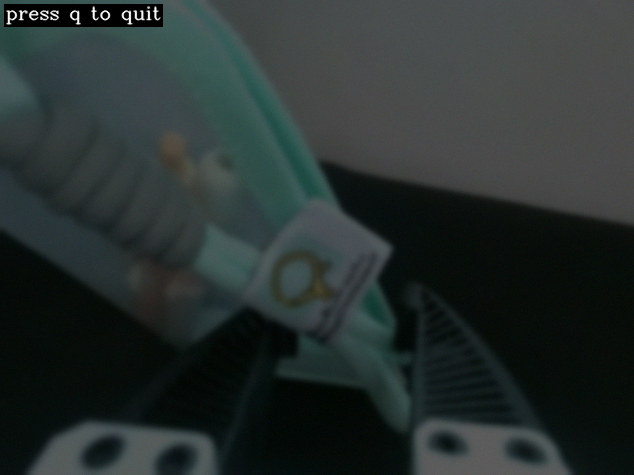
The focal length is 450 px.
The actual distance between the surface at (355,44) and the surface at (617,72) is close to 18.3cm.
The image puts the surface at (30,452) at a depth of 23.4cm.
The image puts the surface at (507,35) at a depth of 30.3cm.
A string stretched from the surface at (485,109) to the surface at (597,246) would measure 12.6cm.
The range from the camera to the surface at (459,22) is 31.1cm.
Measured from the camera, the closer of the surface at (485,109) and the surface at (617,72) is the surface at (617,72).
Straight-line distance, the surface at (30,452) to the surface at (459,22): 37.0cm.
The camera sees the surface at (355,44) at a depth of 35.2cm.
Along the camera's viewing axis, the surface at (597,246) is 31.1cm out.
